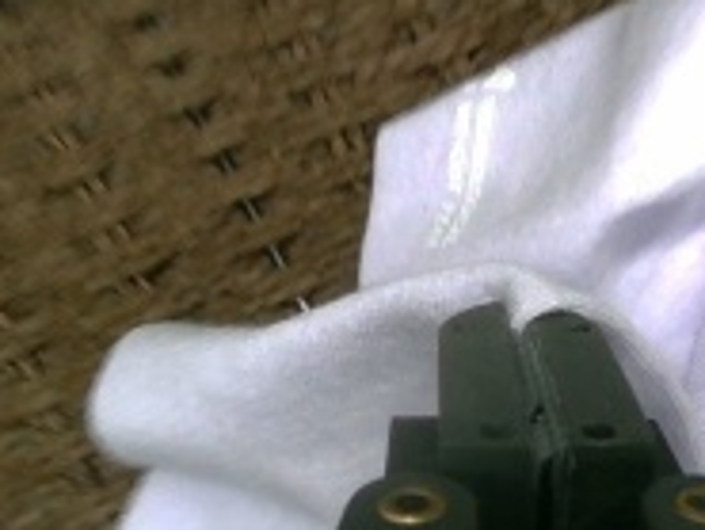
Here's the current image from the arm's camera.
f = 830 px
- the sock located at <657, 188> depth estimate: 0.129 meters
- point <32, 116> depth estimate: 0.175 meters
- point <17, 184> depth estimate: 0.172 meters
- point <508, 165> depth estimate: 0.149 meters
